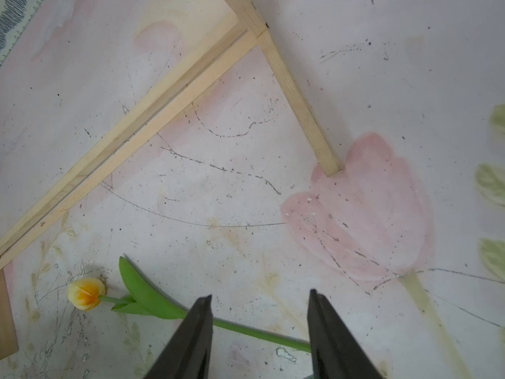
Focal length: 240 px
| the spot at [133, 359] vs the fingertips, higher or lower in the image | Lower |
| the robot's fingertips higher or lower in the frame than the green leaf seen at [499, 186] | Lower |
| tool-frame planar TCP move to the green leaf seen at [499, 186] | Right 15.2cm, up 1.0cm |
